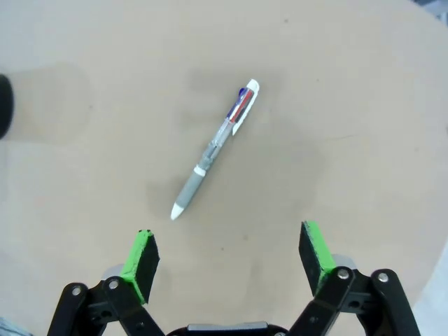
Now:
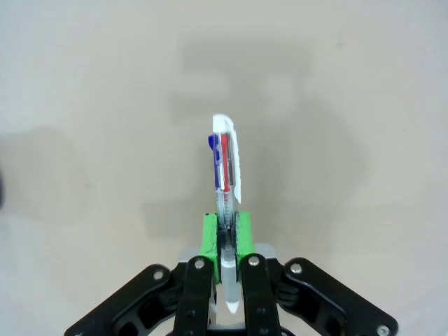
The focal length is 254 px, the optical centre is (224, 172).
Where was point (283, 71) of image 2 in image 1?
[244, 33]
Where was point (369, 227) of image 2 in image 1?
[312, 160]
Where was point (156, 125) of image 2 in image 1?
[151, 63]
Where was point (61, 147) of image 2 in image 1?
[74, 78]
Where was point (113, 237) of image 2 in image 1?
[102, 153]
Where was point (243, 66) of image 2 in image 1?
[216, 28]
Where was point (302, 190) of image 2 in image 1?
[254, 118]
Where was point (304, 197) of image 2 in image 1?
[255, 124]
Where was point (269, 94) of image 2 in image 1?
[232, 47]
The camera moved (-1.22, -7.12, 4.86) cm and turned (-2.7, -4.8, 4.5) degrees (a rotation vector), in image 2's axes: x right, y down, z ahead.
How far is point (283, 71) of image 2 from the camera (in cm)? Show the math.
In image 1: (244, 33)
Lens distortion: too large to triangulate
Depth ~ 14.1 cm
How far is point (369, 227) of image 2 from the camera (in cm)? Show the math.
In image 1: (312, 160)
Lens distortion: too large to triangulate
Depth ~ 16.9 cm
